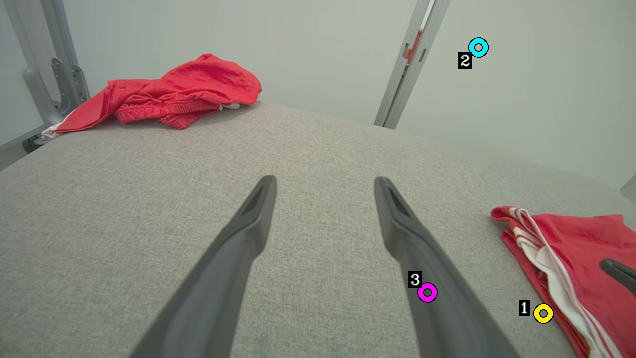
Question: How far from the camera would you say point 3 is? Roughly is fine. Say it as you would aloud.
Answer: six centimetres

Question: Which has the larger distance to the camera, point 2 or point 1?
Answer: point 2

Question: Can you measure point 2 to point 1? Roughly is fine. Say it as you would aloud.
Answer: sixty-nine centimetres

